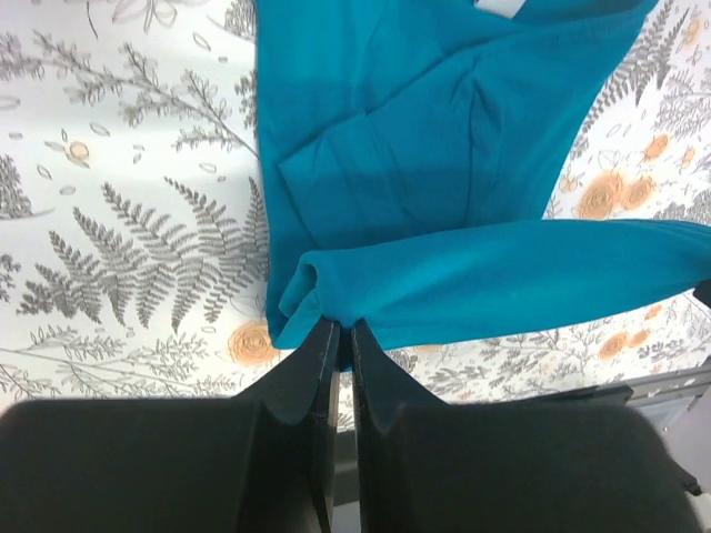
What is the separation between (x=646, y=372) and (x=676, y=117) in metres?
0.364

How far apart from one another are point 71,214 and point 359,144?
15.2cm

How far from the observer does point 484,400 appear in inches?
17.75

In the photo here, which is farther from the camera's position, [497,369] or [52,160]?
[497,369]

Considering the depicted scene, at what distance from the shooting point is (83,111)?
0.639 feet

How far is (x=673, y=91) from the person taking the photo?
1.024 feet

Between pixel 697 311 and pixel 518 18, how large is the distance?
46.5 cm

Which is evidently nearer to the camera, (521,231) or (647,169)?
(521,231)

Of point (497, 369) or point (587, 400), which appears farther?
point (587, 400)

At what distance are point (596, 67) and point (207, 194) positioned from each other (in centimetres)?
24.1

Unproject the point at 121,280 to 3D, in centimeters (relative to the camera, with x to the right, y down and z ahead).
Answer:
(-12.7, 0.6, 24.4)

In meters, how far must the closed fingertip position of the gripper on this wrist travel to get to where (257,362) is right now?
0.181

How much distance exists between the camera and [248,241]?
0.848 feet

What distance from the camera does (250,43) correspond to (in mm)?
204

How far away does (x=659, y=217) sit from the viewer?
38.6 cm

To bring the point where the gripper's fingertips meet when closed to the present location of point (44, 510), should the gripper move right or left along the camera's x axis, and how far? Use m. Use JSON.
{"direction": "left", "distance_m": 0.019}

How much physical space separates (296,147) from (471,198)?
0.393 feet

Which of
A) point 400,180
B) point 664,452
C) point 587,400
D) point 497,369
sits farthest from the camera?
point 587,400

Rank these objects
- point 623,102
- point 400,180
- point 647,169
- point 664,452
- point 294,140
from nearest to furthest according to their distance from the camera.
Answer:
1. point 664,452
2. point 294,140
3. point 400,180
4. point 623,102
5. point 647,169

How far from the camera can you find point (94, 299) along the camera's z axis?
0.801 feet

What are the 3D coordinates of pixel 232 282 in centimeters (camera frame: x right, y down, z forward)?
(-7.1, 0.7, 27.0)

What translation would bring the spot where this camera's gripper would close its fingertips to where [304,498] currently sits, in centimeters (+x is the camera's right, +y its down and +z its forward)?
(-0.5, 1.9, -8.0)

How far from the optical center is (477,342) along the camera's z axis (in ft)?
1.286

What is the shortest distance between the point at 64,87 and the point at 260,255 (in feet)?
0.418

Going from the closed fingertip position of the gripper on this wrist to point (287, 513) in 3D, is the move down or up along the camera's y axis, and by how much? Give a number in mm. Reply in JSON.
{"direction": "down", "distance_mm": 17}

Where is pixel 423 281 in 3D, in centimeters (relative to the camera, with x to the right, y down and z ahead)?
(3.0, 0.4, 17.1)

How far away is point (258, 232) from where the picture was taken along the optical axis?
25.8 centimetres
